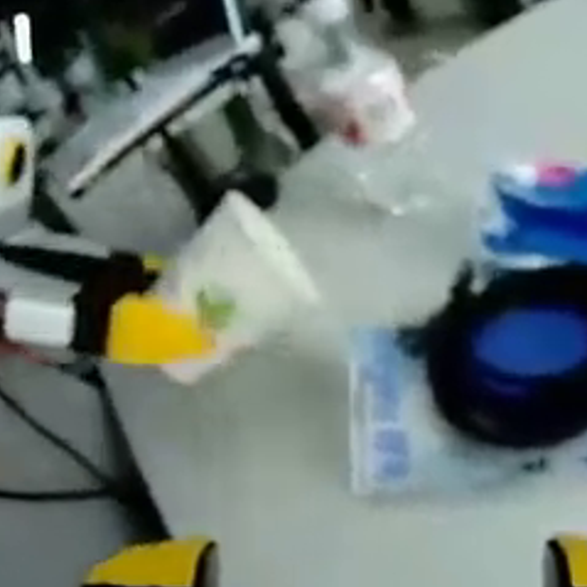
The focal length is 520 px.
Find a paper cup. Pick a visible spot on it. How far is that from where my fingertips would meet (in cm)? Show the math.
Where the fingertips would meet: pixel (405, 524), depth ≈ 12.8 cm
Paper cup: pixel (237, 276), depth ≈ 22.9 cm
Forward = object depth − fingertip depth = 22.9 − 12.8 = 10.1 cm
Right of the fingertips ≈ -6.7 cm
Down from the fingertips ≈ -7.1 cm
Total distance = √(forward² + right² + down²) = √(10.1² + (-6.7)² + (-7.1)²) = 14.0 cm
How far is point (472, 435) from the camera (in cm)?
22.2
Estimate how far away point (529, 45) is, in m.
0.59
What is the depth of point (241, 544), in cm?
24.0
